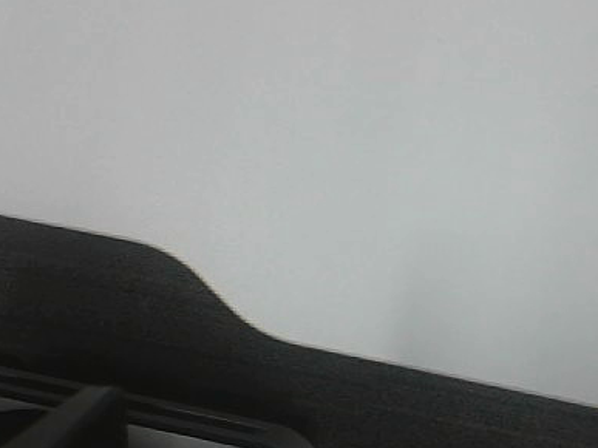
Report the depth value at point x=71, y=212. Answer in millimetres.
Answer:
291mm
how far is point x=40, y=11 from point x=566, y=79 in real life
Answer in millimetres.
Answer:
194mm
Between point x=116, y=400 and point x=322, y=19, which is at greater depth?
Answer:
point x=322, y=19
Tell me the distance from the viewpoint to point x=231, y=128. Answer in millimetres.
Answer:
286mm
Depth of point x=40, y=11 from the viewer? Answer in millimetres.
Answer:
299mm
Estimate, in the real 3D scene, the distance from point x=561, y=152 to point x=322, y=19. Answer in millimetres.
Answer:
99mm
